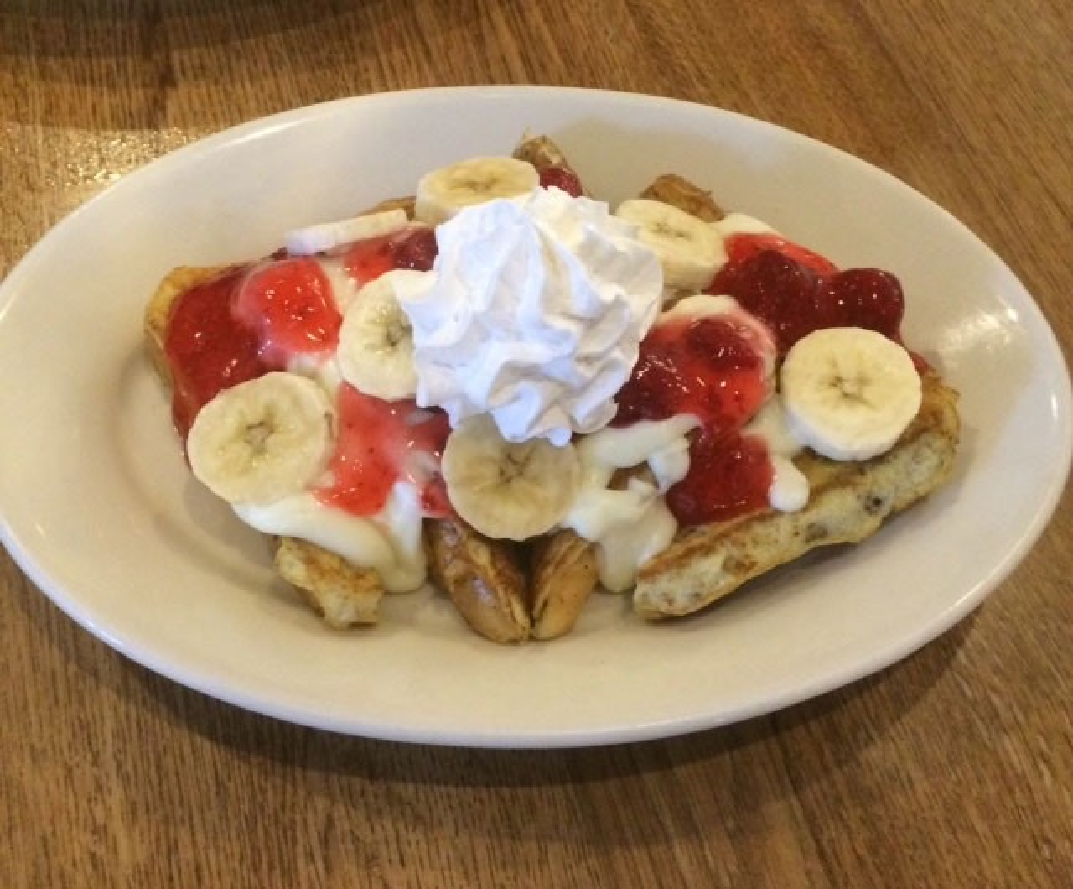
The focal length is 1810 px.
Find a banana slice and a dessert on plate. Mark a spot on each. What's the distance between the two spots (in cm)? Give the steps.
Banana slice: pixel (849, 391), depth ≈ 40.6 cm
Dessert on plate: pixel (547, 398), depth ≈ 38.9 cm
Gap across the image ≈ 6.8 cm
Depth gap = 40.6 - 38.9 = 1.7 cm
Total distance = sqrt(gap across the image^2 + depth gap^2) = sqrt(6.8^2 + 1.7^2) = 7.0 cm
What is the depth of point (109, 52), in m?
0.522
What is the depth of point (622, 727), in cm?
36.1
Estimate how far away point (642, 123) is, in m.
0.475
